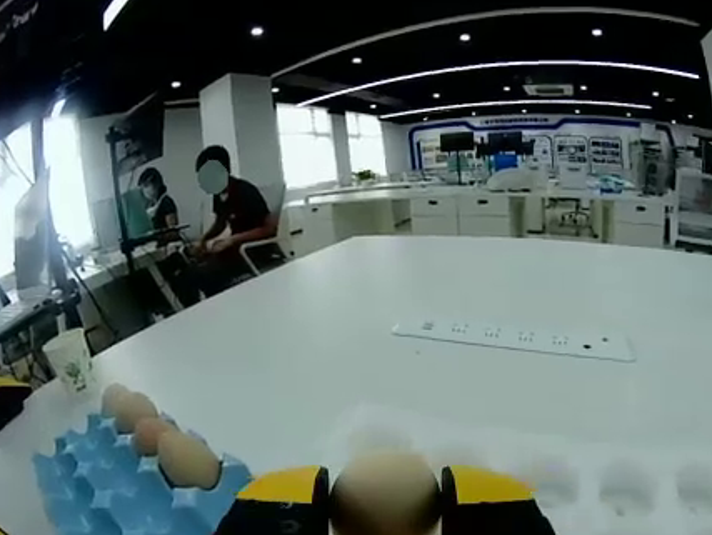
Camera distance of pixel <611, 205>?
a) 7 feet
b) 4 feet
a
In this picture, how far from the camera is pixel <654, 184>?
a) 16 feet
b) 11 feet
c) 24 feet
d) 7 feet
d
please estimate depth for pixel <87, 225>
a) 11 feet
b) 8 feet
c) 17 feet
a
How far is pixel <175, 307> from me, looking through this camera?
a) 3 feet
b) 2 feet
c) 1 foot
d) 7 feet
d
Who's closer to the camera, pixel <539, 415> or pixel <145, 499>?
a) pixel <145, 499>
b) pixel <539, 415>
a
